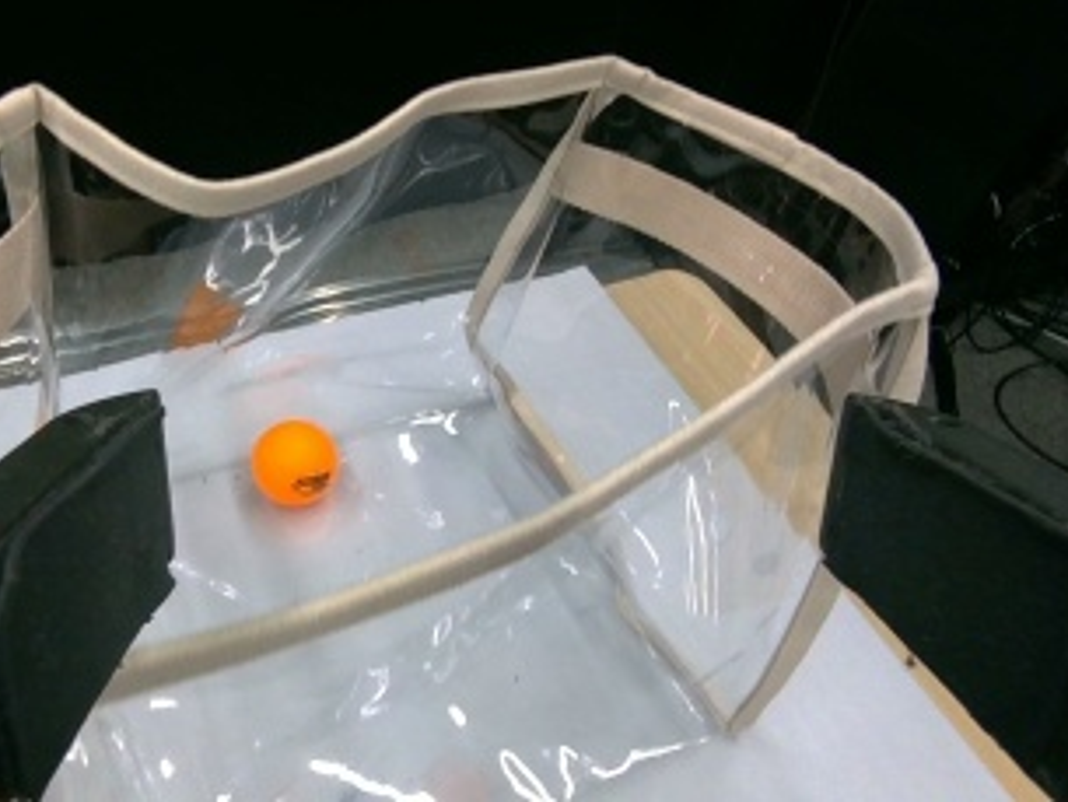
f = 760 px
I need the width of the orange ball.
39 millimetres
